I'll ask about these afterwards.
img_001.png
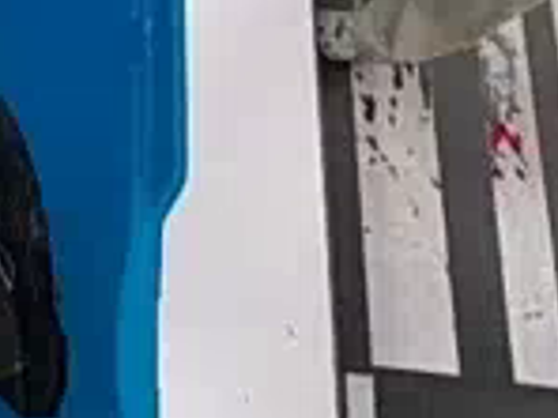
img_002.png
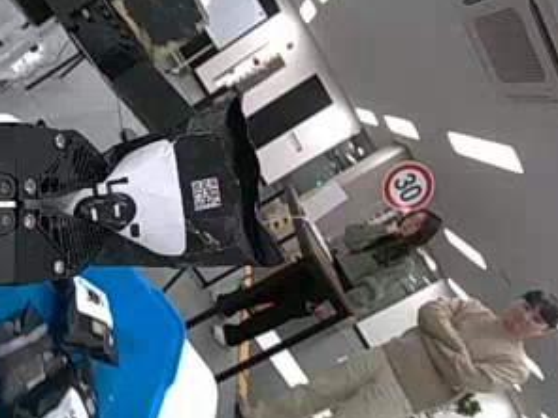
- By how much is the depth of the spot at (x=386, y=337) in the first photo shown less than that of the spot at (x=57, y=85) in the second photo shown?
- 0.69 m
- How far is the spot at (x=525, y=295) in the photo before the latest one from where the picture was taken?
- 2.61 m
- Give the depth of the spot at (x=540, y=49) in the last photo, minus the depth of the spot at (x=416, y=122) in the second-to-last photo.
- 0.37 m
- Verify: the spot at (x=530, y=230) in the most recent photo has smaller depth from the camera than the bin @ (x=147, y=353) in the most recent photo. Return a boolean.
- false
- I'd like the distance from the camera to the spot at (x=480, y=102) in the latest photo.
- 3.62 m
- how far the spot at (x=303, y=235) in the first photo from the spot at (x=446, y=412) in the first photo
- 1.79 m
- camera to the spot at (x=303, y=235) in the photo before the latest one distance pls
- 0.41 m
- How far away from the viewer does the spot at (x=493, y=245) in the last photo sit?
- 4.98 m
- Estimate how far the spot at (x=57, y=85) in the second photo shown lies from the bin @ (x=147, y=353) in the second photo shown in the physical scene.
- 2.67 m
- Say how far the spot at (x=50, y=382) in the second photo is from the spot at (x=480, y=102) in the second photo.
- 3.93 m
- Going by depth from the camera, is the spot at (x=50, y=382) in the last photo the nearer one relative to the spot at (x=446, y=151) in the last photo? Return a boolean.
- true
